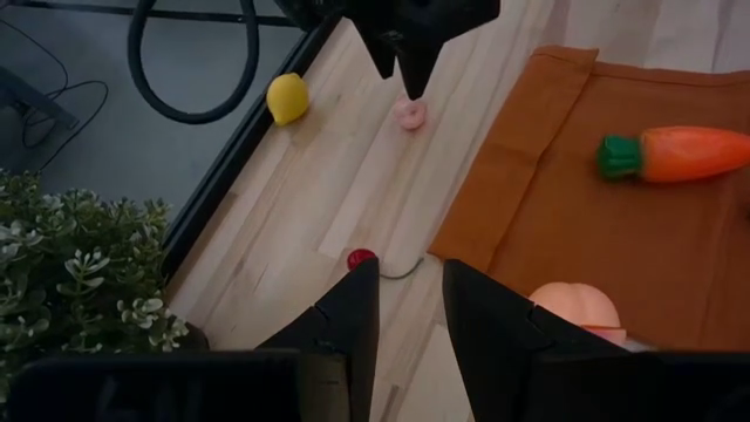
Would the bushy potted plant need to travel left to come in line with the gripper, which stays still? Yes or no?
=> No
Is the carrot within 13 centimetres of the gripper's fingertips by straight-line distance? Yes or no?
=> No
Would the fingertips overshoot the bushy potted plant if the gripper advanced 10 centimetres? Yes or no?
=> Yes
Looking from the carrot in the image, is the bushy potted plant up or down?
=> down
